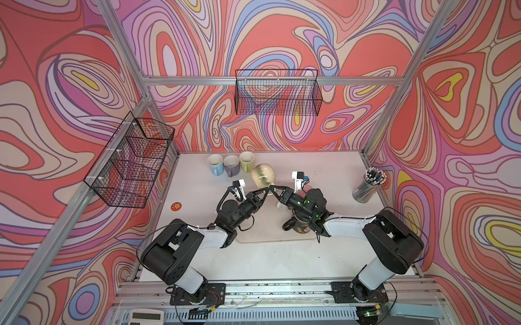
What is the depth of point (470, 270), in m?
0.64
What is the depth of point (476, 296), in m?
0.63
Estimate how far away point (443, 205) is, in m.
0.73
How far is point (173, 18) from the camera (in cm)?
75.3
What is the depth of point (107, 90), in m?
0.72
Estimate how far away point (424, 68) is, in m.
0.82
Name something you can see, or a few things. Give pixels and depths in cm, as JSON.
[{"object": "purple ceramic mug", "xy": [231, 163], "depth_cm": 110.4}, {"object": "metal cup of pens", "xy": [373, 178], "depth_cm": 87.9}]
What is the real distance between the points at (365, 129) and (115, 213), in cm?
129.3
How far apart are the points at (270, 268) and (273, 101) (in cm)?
78.9
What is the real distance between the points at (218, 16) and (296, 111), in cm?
53.6
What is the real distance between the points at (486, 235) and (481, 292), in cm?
18.0
